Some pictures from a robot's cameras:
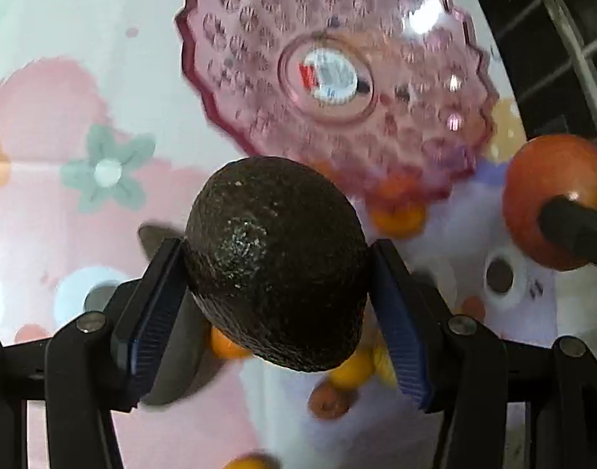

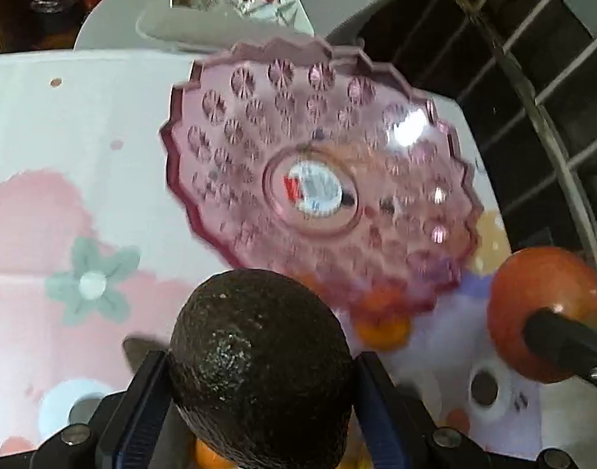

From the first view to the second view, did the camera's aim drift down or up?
up

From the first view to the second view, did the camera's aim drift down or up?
up

